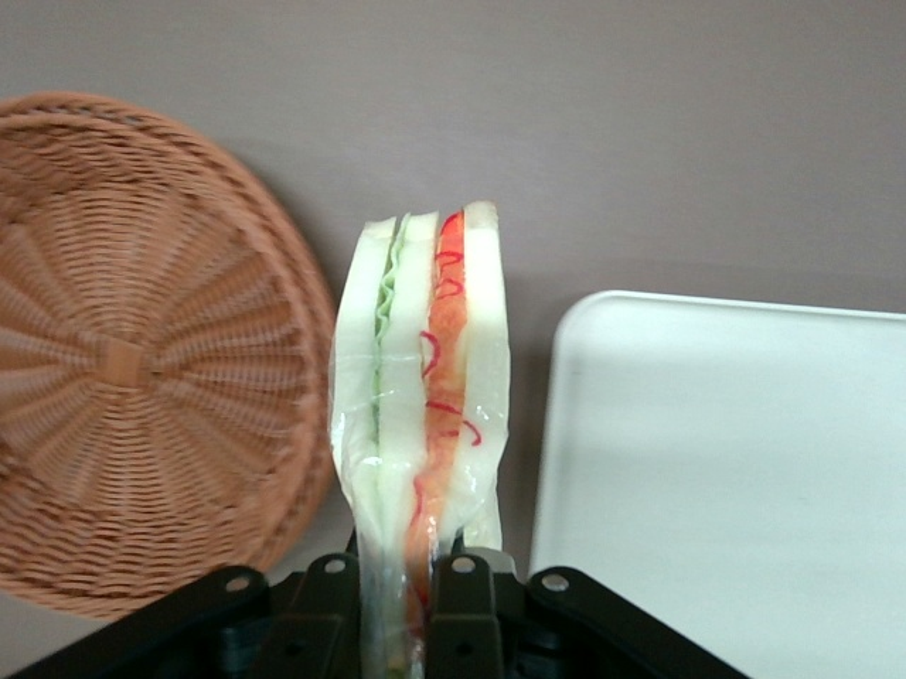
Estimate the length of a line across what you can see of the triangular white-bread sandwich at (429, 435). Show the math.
Physical size: about 4.6 cm
Edge pixels: (331, 433), (505, 438)
Size in pixels = sqrt((505 - 331)^2 + (438 - 433)^2) = 174 px
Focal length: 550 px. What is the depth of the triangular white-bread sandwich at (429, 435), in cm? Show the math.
Depth = focal length * physical size / size in pixels = 550 * 4.6 / 174 = 14.5 cm
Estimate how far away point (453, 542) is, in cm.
12.9
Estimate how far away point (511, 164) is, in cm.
32.1
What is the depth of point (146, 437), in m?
0.34
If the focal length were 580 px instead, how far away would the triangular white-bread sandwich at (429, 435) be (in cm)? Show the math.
Depth = focal length * physical size / size in pixels = 580 * 4.6 / 174 = 15.3 cm
